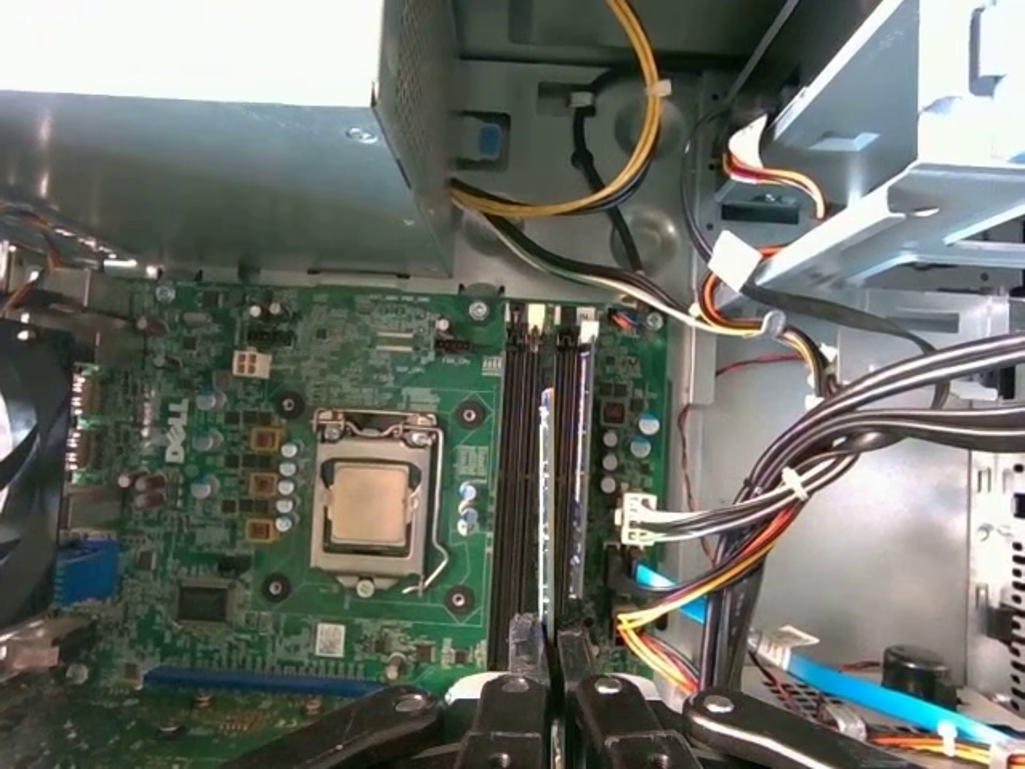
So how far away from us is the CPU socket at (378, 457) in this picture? 25.8 centimeters.
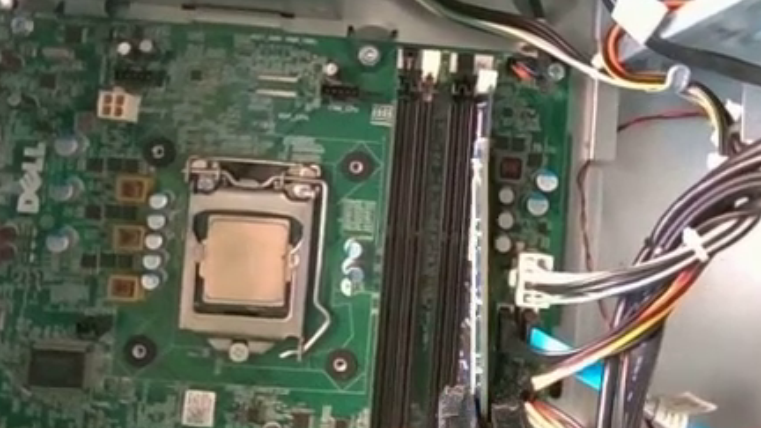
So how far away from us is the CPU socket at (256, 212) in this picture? 26.1 centimeters.
